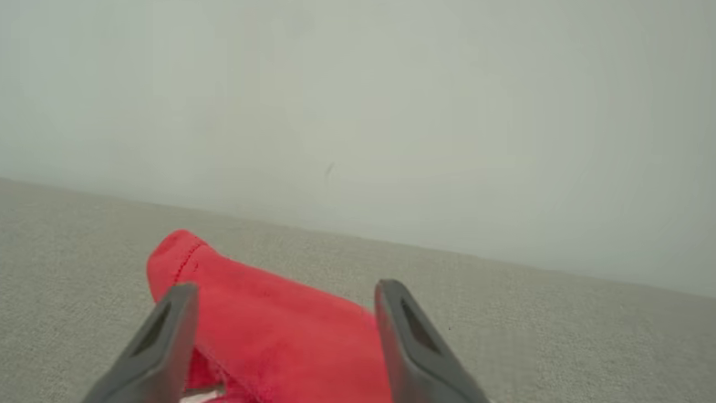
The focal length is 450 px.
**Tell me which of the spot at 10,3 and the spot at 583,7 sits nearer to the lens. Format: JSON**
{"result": "spot at 583,7"}

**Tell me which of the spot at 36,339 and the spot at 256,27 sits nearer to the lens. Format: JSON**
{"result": "spot at 36,339"}

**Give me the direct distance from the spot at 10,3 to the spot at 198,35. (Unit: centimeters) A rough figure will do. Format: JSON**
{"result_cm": 26}

